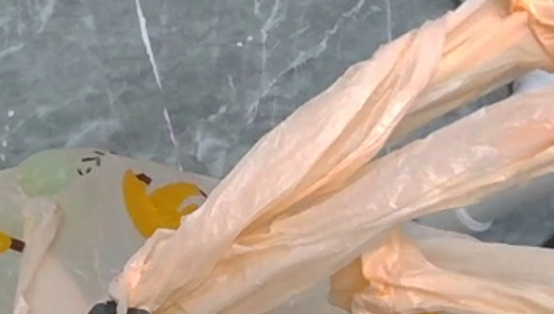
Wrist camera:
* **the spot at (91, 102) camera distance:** 0.42 metres.
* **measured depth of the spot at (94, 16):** 0.45 metres.
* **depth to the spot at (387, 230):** 0.15 metres.
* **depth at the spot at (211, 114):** 0.46 metres.
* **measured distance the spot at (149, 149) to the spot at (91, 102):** 0.05 metres.
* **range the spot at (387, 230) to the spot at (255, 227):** 0.03 metres.
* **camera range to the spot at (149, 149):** 0.43 metres.
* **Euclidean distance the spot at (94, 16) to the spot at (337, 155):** 0.34 metres.
